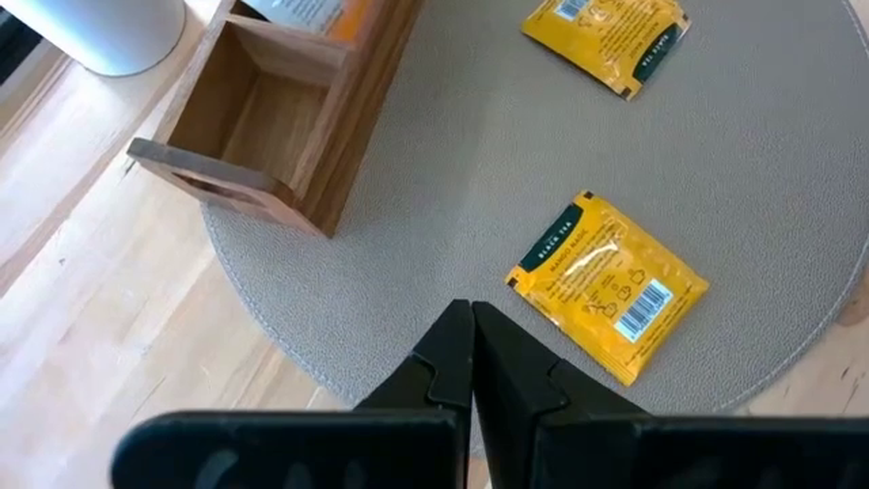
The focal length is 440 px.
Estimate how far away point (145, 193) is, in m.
0.252
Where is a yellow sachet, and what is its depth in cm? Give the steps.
Pixel: (608, 284)
Edges: (547, 231), (667, 335)
Size in the image = √((667 - 547)² + (335 - 231)²) = 159 px
True size ≈ 7.6 cm
Distance = focal length × true size / size in the image = 440 × 7.6 / 159 = 21.0 cm
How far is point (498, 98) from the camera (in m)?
0.252
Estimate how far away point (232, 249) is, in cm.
24.1
